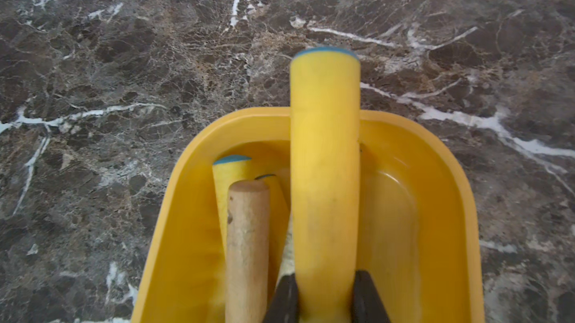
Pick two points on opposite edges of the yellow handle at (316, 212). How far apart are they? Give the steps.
Actual size: about 2.1 cm
Opposite edges: (291, 212), (358, 212)
Size in the image = 358 - 291 = 67 px
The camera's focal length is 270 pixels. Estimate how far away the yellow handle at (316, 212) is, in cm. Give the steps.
Depth = focal length * actual size / size in the image = 270 * 2.1 / 67 = 8.5 cm
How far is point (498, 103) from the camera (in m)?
0.20
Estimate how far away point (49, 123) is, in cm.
27.3
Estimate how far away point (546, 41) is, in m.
0.21
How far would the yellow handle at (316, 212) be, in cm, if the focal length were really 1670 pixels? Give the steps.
Depth = focal length * actual size / size in the image = 1670 * 2.1 / 67 = 52.3 cm
